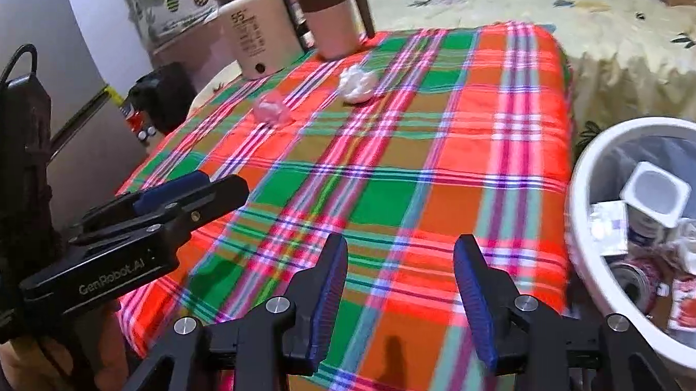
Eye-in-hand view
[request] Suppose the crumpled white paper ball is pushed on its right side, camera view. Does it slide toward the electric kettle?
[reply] yes
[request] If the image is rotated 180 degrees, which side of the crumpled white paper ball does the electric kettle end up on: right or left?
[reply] right
